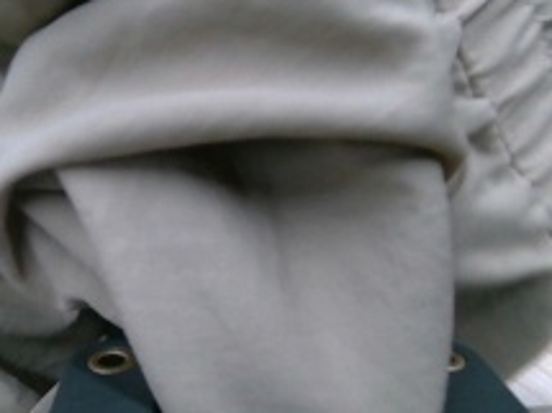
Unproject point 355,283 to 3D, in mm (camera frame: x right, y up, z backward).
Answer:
(9, -10, -70)

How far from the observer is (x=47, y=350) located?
12.8 cm

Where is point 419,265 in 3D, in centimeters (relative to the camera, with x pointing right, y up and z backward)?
(1.7, -0.7, -6.9)

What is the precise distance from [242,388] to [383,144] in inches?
1.37

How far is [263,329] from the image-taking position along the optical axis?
67 mm

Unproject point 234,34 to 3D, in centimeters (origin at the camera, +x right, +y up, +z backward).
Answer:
(-0.5, 2.2, -7.1)

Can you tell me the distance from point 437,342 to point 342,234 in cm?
1.7

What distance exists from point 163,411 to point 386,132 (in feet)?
0.142

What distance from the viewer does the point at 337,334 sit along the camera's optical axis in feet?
0.225

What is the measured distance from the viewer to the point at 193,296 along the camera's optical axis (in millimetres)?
68

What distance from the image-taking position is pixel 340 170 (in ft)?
0.242

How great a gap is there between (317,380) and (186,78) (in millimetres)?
41

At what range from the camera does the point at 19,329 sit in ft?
0.412

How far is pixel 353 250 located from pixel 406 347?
13 millimetres

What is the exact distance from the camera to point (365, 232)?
7.2 cm

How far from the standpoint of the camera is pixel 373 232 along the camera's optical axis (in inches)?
2.81

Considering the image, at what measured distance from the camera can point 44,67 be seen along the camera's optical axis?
0.239ft
